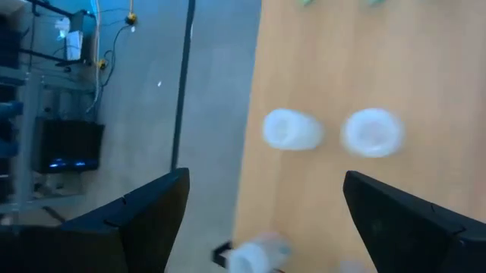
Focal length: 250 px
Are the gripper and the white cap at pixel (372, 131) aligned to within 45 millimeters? no
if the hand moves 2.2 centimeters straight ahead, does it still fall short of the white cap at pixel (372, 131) yes
